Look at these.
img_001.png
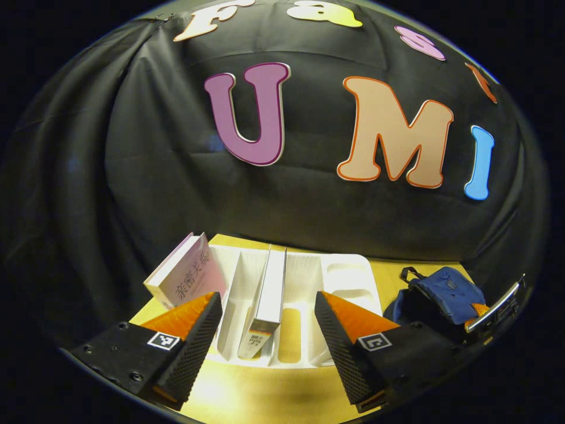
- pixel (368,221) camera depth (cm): 53.8
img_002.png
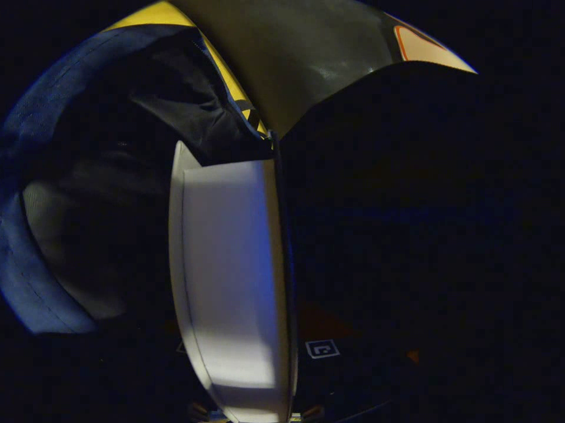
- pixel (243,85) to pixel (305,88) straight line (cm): 12.2
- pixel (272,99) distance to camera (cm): 32.3
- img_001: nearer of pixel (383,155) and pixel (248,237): pixel (383,155)
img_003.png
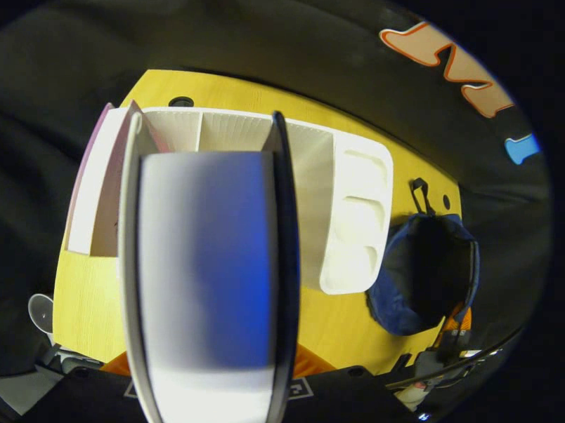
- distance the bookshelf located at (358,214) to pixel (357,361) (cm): 47.5
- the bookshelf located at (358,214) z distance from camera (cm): 29.9
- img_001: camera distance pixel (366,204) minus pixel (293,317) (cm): 10.8
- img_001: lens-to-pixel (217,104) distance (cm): 41.0
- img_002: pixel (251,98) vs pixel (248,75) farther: pixel (251,98)
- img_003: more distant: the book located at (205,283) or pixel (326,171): pixel (326,171)
